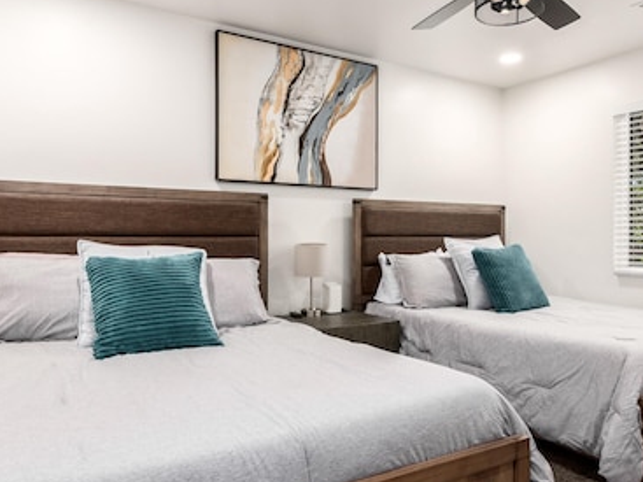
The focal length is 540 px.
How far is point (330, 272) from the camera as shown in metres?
3.92

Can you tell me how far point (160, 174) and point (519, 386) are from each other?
93.6 inches

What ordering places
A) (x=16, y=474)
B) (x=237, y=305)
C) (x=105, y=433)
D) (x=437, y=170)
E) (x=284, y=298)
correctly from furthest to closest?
(x=437, y=170)
(x=284, y=298)
(x=237, y=305)
(x=105, y=433)
(x=16, y=474)

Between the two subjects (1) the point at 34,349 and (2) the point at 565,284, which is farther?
(2) the point at 565,284

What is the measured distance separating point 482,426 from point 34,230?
95.4 inches

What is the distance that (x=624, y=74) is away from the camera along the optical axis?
386 centimetres

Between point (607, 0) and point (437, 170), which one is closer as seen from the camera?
point (607, 0)

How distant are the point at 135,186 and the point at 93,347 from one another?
4.26 feet

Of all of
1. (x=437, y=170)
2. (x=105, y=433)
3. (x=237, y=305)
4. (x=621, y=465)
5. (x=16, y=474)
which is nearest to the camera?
(x=16, y=474)

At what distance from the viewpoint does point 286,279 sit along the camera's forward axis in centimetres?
373

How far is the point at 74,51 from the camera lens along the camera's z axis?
310 centimetres

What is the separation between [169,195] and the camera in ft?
10.7

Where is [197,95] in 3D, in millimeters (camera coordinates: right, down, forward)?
(-775, -920, 3449)

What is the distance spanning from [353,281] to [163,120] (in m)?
1.69

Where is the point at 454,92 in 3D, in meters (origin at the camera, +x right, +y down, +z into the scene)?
(1.15, -1.28, 4.54)

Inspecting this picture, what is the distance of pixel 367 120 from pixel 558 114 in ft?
5.46

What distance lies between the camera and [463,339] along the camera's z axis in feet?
10.0

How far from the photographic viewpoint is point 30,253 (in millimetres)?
2841

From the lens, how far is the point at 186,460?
4.14 ft

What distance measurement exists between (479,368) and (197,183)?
2.04 metres

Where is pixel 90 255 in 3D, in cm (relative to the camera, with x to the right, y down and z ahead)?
(-105, 6, 253)

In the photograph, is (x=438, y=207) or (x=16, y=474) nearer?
(x=16, y=474)

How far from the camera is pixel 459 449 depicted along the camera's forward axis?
5.40ft
